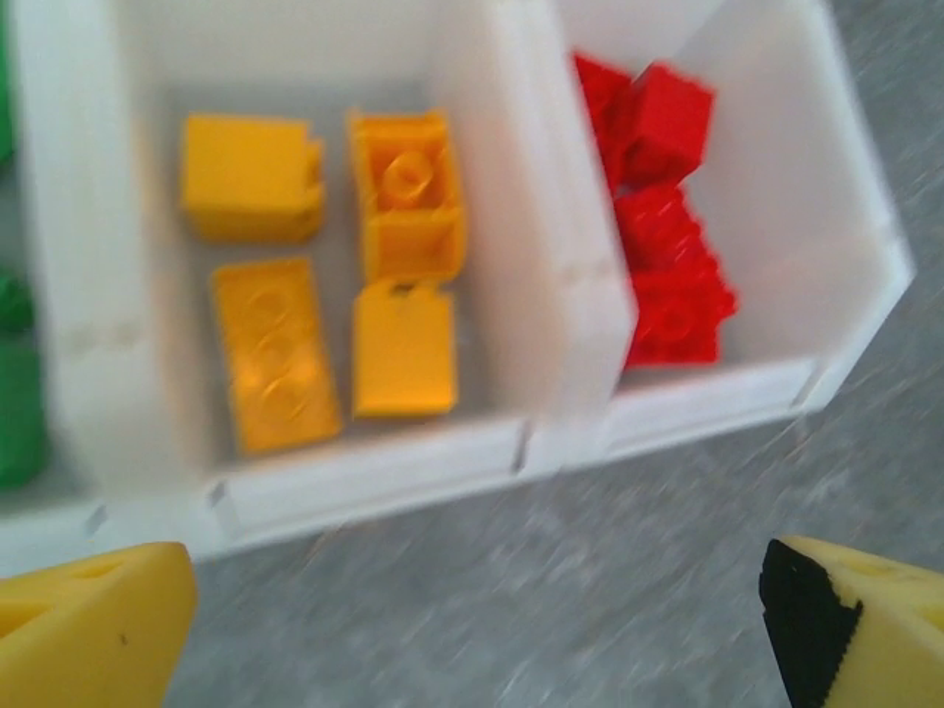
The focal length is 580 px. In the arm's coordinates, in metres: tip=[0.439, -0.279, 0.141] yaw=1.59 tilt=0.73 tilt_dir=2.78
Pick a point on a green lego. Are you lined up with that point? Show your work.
Green lego: at (24, 443)
Spot straight below the gripper: (370, 523)
Error right in the picture ≈ -0.108 m
Error up in the picture ≈ 0.027 m
Picture right, in the arm's axes = (cos(yaw), sin(yaw)) = (cos(1.59), sin(1.59)) = (-0.019, 1.000)
Picture up, in the arm's axes = (-sin(yaw), cos(yaw)) = (-1.000, -0.019)
Move = error right * picture right + error up * picture up = -0.108 * (-0.019, 1.000) + 0.027 * (-1.000, -0.019) = (-0.025, -0.109) m
Goal = tip + move = (0.439, -0.279) + (-0.025, -0.109) = (0.414, -0.388) m
Length of the move = sqrt((-0.025)^2 + (-0.109)^2) = 0.112 m
Lined up (within 0.02 m)? 0.112 >= 0.02, so no
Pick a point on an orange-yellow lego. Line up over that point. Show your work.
Orange-yellow lego: at (283, 398)
Spot straight below the gripper: (370, 523)
Error right in the picture ≈ -0.032 m
Error up in the picture ≈ 0.042 m
Picture right, in the arm's axes = (cos(yaw), sin(yaw)) = (cos(1.59), sin(1.59)) = (-0.019, 1.000)
Picture up, in the arm's axes = (-sin(yaw), cos(yaw)) = (-1.000, -0.019)
Move = error right * picture right + error up * picture up = -0.032 * (-0.019, 1.000) + 0.042 * (-1.000, -0.019) = (-0.041, -0.033) m
Goal = tip + move = (0.439, -0.279) + (-0.041, -0.033) = (0.398, -0.312) m
Length of the move = sqrt((-0.041)^2 + (-0.033)^2) = 0.053 m
Lined up to begin with (within 0.02 m)? 0.053 >= 0.02, so no
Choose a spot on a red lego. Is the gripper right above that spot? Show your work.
Red lego: at (667, 133)
Spot straight below the gripper: (370, 523)
Error right in the picture ≈ 0.109 m
Error up in the picture ≈ 0.149 m
Picture right, in the arm's axes = (cos(yaw), sin(yaw)) = (cos(1.59), sin(1.59)) = (-0.019, 1.000)
Picture up, in the arm's axes = (-sin(yaw), cos(yaw)) = (-1.000, -0.019)
Move = error right * picture right + error up * picture up = 0.109 * (-0.019, 1.000) + 0.149 * (-1.000, -0.019) = (-0.151, 0.106) m
Goal = tip + move = (0.439, -0.279) + (-0.151, 0.106) = (0.288, -0.173) m
Length of the move = sqrt((-0.151)^2 + 0.106^2) = 0.184 m
Lined up (within 0.02 m)? 0.184 >= 0.02, so no
